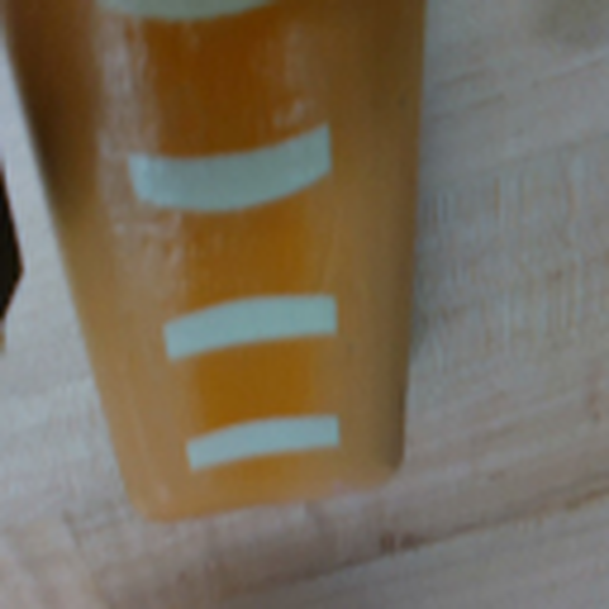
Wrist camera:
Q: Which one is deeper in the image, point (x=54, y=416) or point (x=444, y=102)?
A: point (x=54, y=416)
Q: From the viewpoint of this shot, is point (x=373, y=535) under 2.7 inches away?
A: no
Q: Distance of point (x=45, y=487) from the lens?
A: 4.5 inches
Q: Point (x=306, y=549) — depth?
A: 5.1 inches
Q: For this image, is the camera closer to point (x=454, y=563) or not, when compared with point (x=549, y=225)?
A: no
